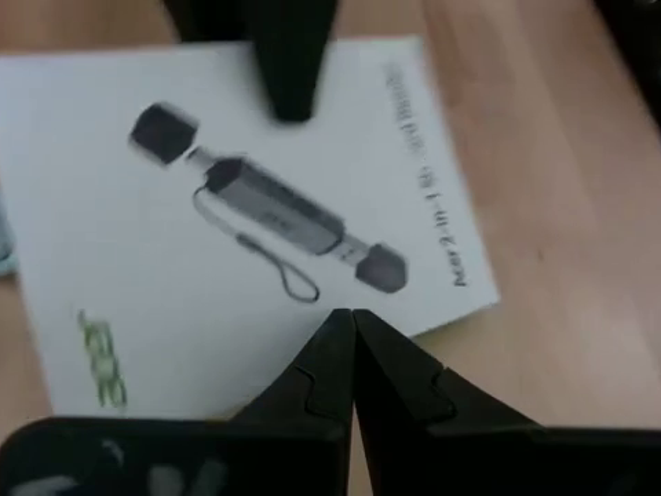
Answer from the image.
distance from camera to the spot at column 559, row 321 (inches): 5.9
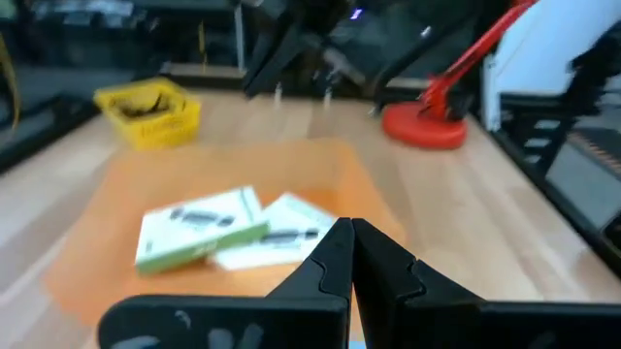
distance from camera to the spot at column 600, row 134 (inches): 106.2
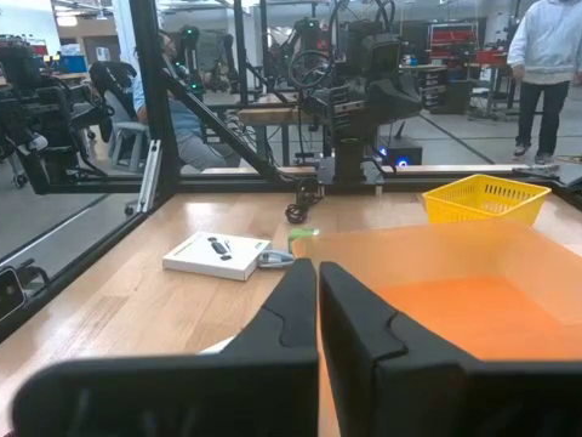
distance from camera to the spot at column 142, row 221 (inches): 25.9
